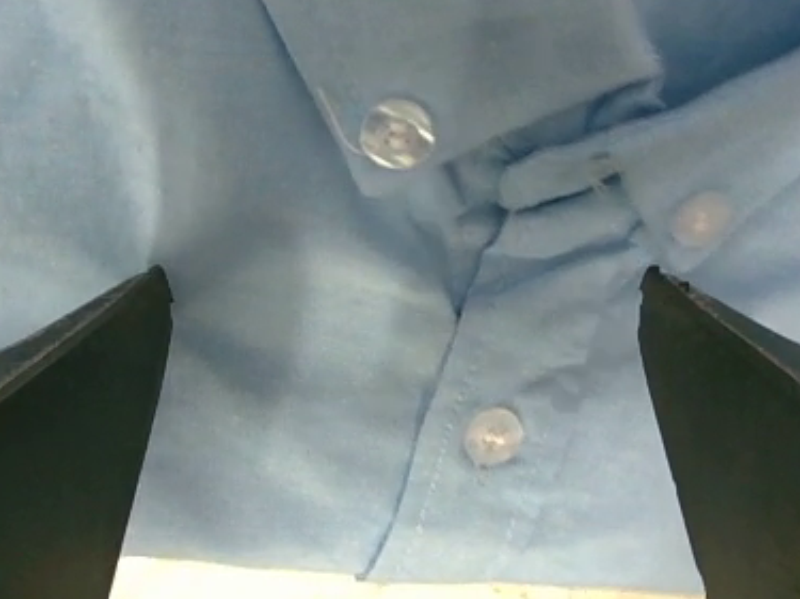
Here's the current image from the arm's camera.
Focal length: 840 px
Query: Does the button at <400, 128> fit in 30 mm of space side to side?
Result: yes
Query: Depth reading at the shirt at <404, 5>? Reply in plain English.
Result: Roughly 135 mm from the viewpoint.
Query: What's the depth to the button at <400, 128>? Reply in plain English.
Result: Maybe 141 mm.
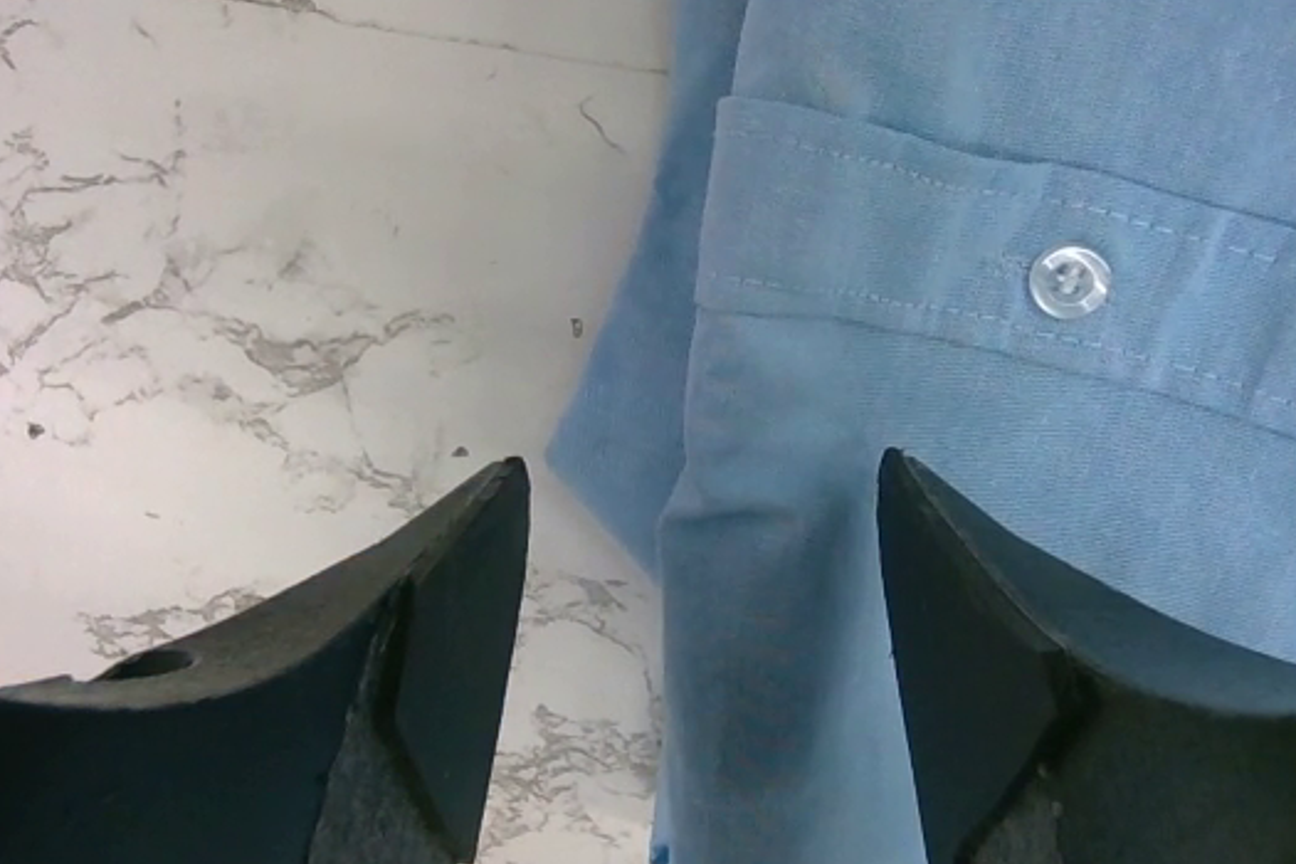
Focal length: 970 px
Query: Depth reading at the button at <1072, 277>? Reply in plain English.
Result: Roughly 143 mm from the viewpoint.
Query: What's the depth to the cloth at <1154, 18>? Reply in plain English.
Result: Maybe 138 mm.
